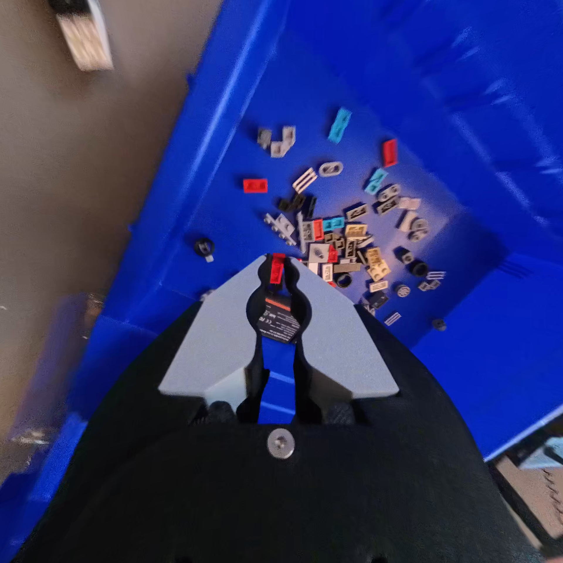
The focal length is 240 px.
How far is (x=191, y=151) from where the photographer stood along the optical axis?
4.32 inches

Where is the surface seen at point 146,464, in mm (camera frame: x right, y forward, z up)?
(-27, 47, -36)

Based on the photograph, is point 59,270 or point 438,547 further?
point 59,270

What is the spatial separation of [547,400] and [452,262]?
0.389 ft

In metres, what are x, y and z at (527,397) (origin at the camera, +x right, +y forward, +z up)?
(0.185, 0.178, -0.087)

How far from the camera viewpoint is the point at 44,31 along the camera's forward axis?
120 mm

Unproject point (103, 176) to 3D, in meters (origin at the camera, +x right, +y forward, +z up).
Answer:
(-0.115, 0.153, 0.068)

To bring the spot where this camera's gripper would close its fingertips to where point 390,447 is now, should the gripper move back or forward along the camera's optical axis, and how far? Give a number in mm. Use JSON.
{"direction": "back", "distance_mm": 102}

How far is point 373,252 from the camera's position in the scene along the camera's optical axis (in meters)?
0.20

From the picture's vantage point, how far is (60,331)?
19.9 centimetres

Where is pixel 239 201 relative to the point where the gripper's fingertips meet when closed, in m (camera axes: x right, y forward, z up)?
(-0.029, 0.016, 0.042)

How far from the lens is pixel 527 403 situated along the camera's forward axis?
0.18 metres

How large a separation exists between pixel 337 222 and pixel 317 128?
6.5 cm

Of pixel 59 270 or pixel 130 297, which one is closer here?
pixel 130 297

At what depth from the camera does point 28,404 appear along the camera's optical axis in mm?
228

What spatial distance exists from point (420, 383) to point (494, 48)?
0.376 feet

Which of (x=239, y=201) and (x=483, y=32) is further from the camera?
(x=239, y=201)

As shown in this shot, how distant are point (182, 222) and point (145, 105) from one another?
6.8 centimetres

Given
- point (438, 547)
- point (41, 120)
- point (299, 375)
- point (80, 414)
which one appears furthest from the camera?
point (41, 120)

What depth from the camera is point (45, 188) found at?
0.15 metres

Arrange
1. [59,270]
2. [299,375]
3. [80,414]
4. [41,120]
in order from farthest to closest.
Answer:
[59,270]
[41,120]
[80,414]
[299,375]

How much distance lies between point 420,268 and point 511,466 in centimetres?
255.3

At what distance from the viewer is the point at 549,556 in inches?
46.78

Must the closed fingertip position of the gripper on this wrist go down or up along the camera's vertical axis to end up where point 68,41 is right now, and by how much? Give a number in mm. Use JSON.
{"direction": "up", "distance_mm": 101}

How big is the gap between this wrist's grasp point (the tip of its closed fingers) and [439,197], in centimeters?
14.1

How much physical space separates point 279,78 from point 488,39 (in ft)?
0.33

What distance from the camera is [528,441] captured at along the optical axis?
110.1cm
